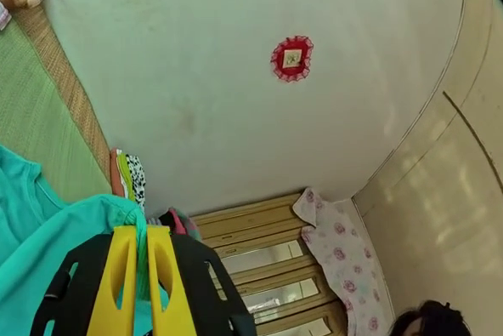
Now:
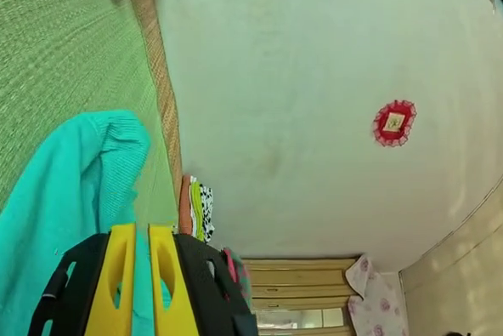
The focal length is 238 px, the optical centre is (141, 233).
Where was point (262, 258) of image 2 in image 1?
[209, 211]
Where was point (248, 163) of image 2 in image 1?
[165, 126]
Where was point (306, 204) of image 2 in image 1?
[233, 151]
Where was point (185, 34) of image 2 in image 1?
[77, 31]
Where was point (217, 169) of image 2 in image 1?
[139, 138]
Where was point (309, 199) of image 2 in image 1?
[234, 146]
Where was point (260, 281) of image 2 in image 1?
[213, 232]
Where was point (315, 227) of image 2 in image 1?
[250, 171]
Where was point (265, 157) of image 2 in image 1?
[179, 117]
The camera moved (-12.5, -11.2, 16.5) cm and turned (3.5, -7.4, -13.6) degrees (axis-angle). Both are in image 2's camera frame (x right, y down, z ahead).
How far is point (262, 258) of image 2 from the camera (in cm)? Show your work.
In image 1: (209, 211)
Lens distortion: too large to triangulate
Depth ≈ 217.2 cm
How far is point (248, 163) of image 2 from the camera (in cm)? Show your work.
In image 1: (165, 126)
Lens distortion: too large to triangulate
Depth ≈ 120.4 cm
